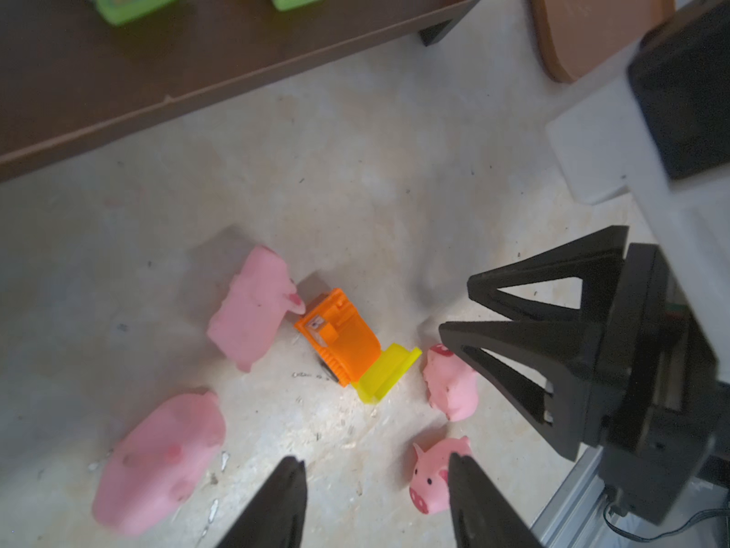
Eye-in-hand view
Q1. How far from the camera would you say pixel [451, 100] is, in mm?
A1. 210mm.

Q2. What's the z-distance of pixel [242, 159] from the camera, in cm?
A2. 14.5cm.

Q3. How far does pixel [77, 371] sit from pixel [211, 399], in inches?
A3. 1.9in.

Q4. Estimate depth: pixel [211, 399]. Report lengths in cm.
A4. 13.2cm.

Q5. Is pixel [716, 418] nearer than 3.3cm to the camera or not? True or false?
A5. False.

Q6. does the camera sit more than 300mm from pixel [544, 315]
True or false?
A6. False.

